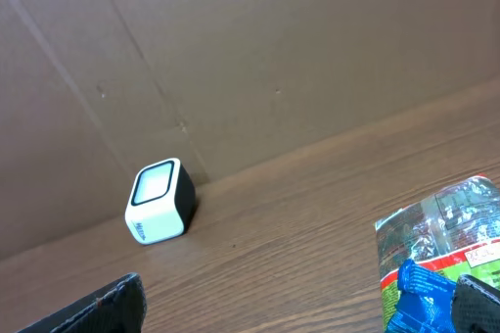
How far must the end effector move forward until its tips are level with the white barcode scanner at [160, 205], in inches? Approx. 13.8 in.
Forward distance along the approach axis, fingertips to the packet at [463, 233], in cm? Approx. 14.5 cm.
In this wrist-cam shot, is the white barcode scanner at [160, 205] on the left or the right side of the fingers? Left.
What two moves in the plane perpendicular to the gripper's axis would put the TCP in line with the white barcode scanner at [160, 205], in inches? 8.3 in to the left, then 6.8 in down.
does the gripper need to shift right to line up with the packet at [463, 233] Yes.
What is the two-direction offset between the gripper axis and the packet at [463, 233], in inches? 5.3 in to the right, then 3.2 in down.
